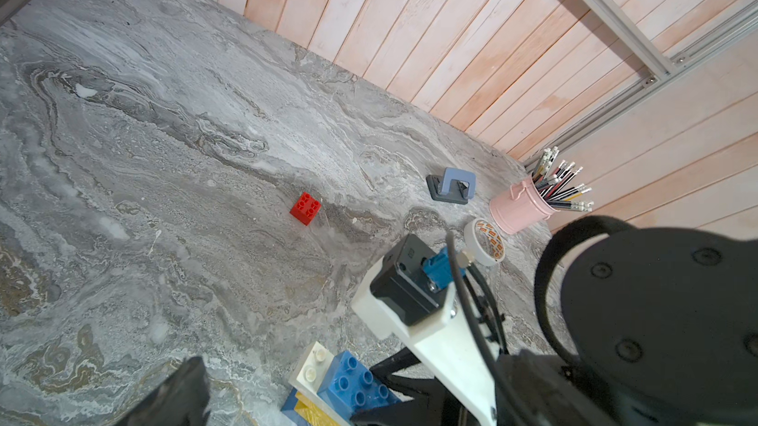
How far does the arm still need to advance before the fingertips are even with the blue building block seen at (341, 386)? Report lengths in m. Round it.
0.08 metres
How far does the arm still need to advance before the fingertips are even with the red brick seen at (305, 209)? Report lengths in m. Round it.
0.31 metres
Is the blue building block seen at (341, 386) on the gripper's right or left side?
left
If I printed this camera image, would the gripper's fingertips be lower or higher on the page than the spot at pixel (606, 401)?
higher
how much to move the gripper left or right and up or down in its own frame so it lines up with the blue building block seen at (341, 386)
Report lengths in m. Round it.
left by 0.01 metres and down by 0.13 metres
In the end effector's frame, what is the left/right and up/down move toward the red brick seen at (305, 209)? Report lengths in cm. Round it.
left by 8 centimetres and down by 13 centimetres
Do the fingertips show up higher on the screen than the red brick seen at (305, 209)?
no
